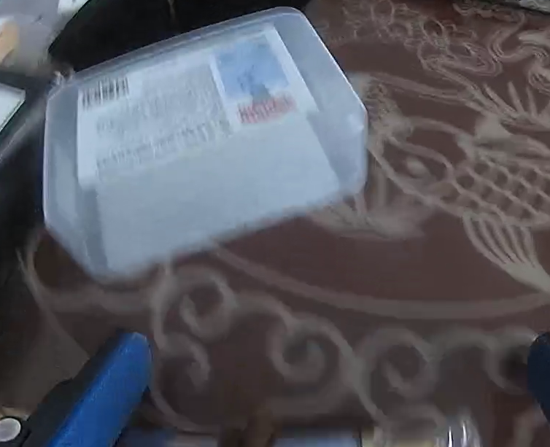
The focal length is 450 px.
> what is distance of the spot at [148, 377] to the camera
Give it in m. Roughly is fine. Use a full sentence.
From the lens, the spot at [148, 377] is about 0.11 meters away.
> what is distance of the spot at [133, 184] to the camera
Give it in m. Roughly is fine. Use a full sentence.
The estimated depth of the spot at [133, 184] from the camera is 0.10 meters.
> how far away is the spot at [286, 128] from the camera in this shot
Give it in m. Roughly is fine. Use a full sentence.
The photo places the spot at [286, 128] at a depth of 0.10 meters.
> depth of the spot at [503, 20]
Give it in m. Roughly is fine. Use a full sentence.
Looking through the camera, the spot at [503, 20] is about 0.17 meters away.
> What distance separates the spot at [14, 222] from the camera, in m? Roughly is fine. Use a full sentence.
Relative to the camera, the spot at [14, 222] sits at a depth of 0.13 meters.
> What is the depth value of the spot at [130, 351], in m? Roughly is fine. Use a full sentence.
Looking through the camera, the spot at [130, 351] is about 0.10 meters away.
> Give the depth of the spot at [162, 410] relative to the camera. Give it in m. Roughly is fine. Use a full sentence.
The distance from the camera to the spot at [162, 410] is 0.11 meters.
